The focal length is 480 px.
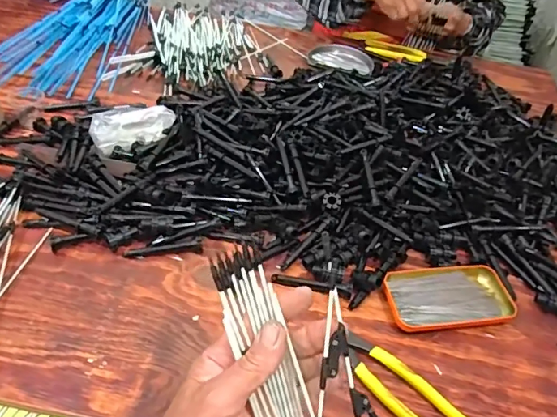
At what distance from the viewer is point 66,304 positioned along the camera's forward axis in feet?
1.733

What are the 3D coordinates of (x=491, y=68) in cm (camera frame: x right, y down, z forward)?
(46.7, -30.8, 103.8)

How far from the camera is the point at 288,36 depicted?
3.416ft

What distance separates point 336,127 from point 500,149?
26.1cm

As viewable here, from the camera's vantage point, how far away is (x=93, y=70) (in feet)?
2.742

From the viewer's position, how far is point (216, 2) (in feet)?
4.825

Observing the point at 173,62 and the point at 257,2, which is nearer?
the point at 173,62

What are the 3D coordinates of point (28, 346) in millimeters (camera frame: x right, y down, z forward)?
(-255, 141, 491)

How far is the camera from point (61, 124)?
2.338 ft

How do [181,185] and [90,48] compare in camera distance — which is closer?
[181,185]

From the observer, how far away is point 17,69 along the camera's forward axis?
0.832 m

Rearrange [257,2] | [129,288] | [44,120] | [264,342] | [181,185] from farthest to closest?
[257,2], [44,120], [181,185], [129,288], [264,342]

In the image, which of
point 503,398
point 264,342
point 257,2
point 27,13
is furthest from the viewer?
point 257,2

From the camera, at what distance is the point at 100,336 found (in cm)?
50.6

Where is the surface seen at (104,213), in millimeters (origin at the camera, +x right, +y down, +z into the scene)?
(-215, 6, 592)

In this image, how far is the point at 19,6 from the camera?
3.374ft

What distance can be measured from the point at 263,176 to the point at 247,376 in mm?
376

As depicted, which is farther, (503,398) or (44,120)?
(44,120)

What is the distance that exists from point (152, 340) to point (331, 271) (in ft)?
0.710

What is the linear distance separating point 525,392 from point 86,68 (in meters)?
0.818

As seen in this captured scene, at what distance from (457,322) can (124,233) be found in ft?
1.333

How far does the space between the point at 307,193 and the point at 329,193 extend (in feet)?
0.095

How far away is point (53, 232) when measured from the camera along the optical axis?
586mm
